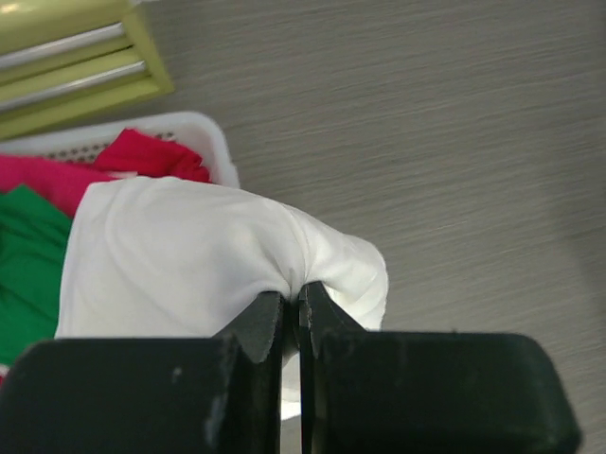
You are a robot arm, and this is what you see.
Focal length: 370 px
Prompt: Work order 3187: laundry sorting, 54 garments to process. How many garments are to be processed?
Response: 54 garments

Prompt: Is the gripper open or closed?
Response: closed on the white cloth

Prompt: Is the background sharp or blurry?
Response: Blurry

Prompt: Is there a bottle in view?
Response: No, there is no bottle in view.

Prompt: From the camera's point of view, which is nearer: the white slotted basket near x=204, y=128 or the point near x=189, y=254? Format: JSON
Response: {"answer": "point near x=189, y=254"}

